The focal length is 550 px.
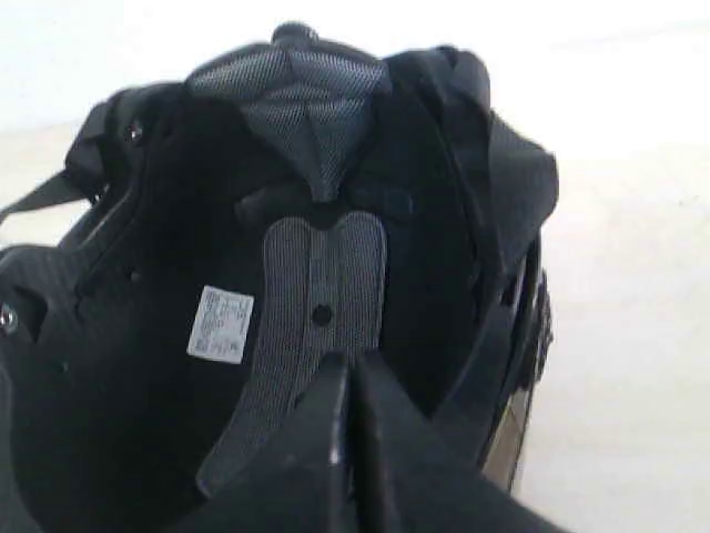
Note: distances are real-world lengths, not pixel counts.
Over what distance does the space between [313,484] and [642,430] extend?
0.847ft

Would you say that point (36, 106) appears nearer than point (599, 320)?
No

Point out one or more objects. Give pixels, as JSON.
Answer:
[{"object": "helmet", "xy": [301, 222]}]

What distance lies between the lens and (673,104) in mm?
495

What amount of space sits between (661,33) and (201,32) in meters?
0.50

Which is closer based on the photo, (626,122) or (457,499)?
(457,499)

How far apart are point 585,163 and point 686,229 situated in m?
0.10

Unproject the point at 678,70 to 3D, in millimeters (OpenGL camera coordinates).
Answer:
(319, 165, -542)

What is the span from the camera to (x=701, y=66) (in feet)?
1.77

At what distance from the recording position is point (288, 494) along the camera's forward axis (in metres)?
0.07

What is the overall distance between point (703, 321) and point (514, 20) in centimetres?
39.7

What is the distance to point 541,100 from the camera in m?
0.55

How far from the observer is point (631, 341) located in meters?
0.31

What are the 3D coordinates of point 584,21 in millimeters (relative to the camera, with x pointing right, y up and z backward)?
(247, 231, -589)

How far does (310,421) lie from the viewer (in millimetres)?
86

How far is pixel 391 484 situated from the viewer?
0.07 metres

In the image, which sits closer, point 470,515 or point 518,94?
point 470,515

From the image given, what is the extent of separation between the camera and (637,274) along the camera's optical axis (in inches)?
13.74
